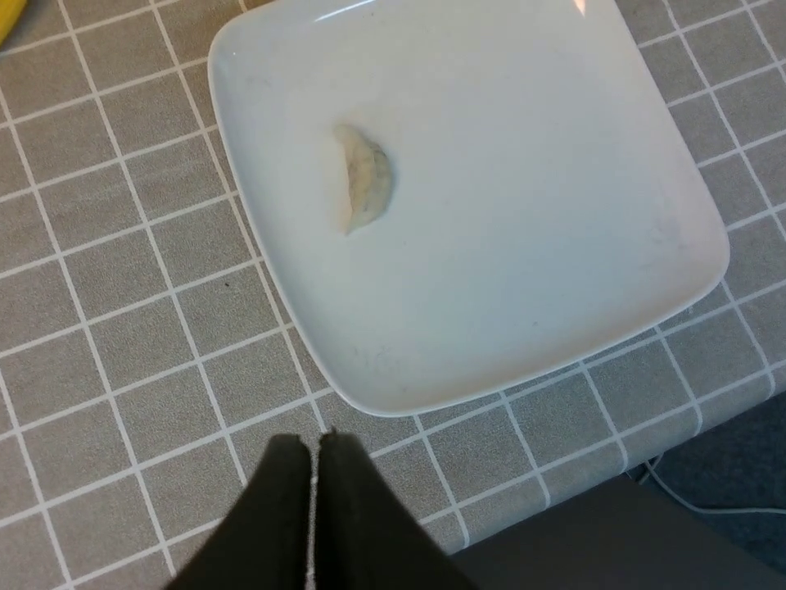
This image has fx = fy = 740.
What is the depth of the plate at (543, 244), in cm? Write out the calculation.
True size ≈ 23.7 cm
Opposite edges: (263, 251), (653, 82)
Size in the image = √((653 - 263)² + (251 - 82)²) = 425 px
Distance = focal length · true size / size in the image = 740 · 23.7 / 425 = 41.3 cm
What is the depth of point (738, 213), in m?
0.42
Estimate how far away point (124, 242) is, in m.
0.39
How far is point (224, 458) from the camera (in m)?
0.37
